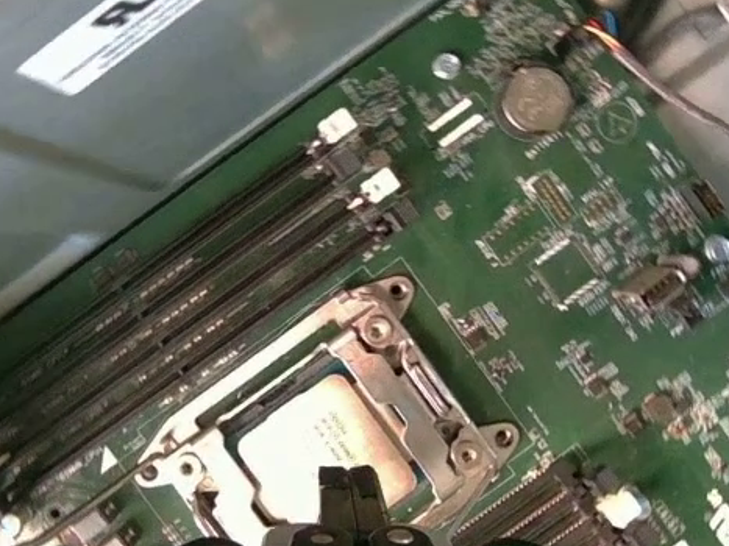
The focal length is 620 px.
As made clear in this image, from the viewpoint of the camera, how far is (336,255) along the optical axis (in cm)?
18.3

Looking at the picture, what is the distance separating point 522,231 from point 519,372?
4.3cm

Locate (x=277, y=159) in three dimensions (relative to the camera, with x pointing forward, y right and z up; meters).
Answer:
(0.183, -0.026, 0.034)

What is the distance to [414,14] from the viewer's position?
181 millimetres

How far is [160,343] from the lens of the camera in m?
0.179

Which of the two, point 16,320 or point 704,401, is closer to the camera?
point 16,320

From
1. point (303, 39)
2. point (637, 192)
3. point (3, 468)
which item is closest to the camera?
point (303, 39)

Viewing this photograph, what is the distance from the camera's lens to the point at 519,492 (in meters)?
0.195

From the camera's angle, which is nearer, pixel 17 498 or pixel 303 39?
pixel 303 39

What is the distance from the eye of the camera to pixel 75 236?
0.168 meters

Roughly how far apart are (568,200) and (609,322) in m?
0.039

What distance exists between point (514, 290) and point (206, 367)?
0.316ft

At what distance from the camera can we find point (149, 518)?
187mm

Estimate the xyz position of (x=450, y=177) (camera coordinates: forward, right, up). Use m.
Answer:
(0.190, 0.026, 0.029)

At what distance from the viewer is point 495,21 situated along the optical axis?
0.188 meters

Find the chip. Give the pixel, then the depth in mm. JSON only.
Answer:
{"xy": [325, 442], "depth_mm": 181}

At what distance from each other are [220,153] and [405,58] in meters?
0.063

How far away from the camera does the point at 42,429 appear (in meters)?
0.180
